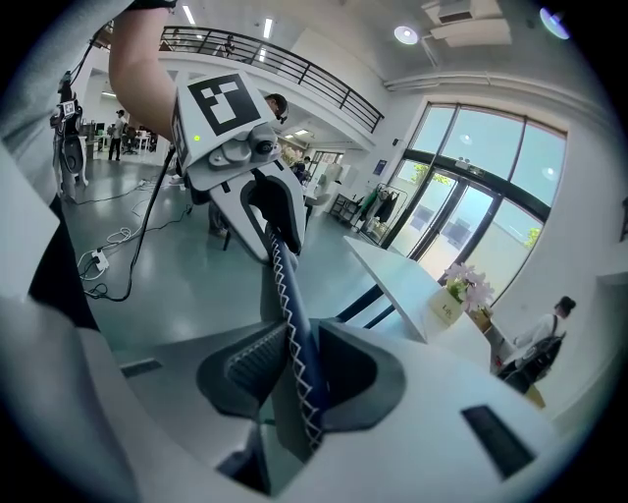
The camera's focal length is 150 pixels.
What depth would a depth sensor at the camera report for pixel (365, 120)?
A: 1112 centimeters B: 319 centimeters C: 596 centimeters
B
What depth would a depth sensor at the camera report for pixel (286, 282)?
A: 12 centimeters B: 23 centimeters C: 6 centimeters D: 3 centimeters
A
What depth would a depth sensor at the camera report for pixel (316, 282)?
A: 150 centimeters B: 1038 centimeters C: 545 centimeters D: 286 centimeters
A
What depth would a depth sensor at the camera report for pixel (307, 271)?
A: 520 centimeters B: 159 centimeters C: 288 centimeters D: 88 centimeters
B
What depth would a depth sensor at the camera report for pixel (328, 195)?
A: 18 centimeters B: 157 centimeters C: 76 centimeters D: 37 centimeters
B
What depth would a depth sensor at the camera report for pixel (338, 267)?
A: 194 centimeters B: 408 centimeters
A
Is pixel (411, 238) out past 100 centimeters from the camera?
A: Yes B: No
A
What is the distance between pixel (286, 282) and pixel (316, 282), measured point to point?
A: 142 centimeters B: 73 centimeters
A
